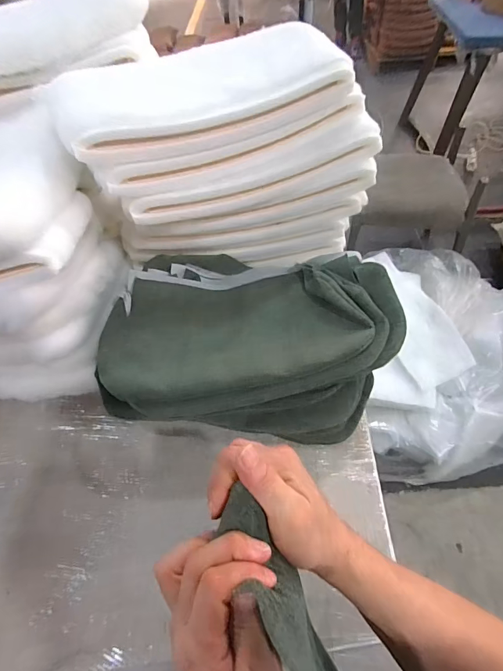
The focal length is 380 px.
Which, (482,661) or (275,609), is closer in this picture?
(275,609)

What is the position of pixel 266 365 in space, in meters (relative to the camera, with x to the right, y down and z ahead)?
(0.024, 0.046, 0.591)

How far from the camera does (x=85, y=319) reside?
67.1cm

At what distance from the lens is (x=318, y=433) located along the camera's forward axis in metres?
0.651

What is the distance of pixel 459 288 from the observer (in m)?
1.425

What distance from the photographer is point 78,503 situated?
637 millimetres

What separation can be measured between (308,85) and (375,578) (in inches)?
25.49

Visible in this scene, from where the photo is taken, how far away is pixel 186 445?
679 mm

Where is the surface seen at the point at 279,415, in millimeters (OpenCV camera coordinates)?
(48, 135, 647)

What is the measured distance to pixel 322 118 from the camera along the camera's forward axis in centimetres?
64.7

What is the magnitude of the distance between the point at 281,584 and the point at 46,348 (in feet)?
1.741

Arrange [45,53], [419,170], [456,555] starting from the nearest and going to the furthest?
[45,53], [456,555], [419,170]

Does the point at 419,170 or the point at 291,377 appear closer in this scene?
the point at 291,377

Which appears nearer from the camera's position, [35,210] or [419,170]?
[35,210]

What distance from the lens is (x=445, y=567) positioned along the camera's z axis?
1.200m

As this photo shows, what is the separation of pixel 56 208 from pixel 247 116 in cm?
31.7

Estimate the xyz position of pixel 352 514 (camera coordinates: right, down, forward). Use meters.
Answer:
(0.162, 0.288, 0.614)

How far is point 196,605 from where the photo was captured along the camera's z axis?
256 mm

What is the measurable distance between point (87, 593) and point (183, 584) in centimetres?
40.6

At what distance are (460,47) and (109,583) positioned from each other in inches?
109.58

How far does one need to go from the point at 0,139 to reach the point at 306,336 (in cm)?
60.4

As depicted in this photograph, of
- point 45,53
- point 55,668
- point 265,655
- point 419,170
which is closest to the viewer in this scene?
point 265,655

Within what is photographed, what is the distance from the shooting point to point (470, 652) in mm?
288
